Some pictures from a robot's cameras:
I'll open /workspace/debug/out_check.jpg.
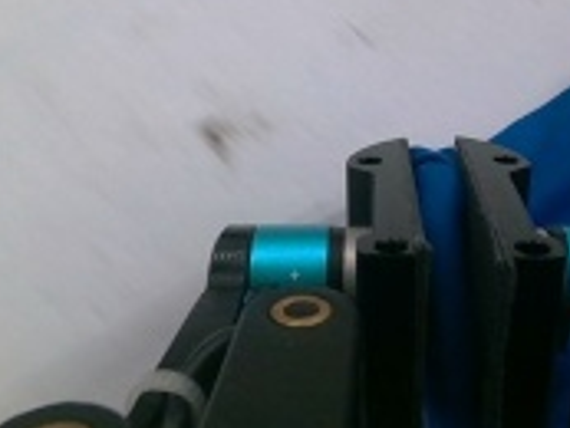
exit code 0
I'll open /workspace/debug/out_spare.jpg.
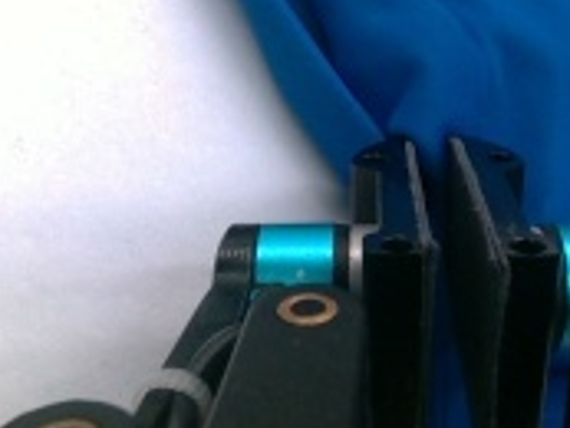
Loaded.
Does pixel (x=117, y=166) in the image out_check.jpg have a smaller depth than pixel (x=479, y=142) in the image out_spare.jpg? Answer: No.
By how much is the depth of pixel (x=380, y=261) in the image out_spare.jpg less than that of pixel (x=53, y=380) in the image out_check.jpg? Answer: 39 millimeters.
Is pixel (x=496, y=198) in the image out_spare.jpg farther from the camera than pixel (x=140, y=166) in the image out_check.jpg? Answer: No.
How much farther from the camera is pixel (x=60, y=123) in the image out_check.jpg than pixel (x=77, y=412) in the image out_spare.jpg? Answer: 76 millimeters.
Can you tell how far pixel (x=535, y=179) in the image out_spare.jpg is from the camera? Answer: ~111 millimeters.
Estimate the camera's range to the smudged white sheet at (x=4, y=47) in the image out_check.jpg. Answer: ~148 millimeters.
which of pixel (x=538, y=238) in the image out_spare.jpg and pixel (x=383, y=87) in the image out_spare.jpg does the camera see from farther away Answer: Pixel (x=383, y=87) in the image out_spare.jpg.
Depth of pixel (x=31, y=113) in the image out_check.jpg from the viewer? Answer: ~141 millimeters.
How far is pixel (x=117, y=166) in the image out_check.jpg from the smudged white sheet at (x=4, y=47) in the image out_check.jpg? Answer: ~36 millimeters.
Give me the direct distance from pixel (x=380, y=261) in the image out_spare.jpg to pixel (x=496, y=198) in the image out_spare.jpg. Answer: ~18 millimeters.
